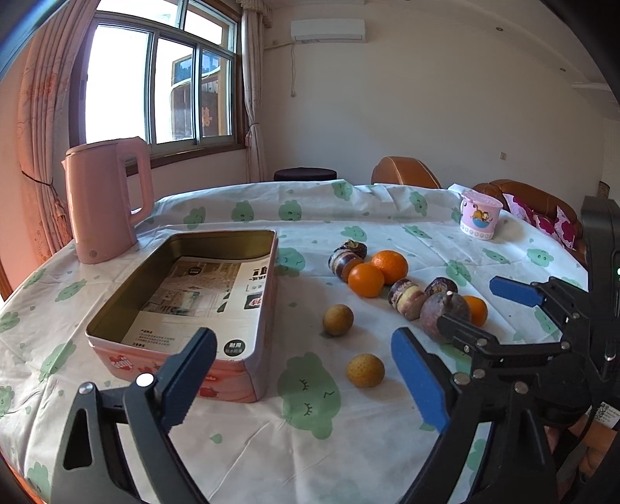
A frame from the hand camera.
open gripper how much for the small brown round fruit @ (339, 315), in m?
~0.029 m.
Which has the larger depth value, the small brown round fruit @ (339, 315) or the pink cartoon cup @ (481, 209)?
The pink cartoon cup.
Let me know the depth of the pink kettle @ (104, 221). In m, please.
~0.302 m.
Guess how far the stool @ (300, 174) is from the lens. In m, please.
~2.063 m.
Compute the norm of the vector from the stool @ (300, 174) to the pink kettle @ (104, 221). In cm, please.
~194.4 cm.
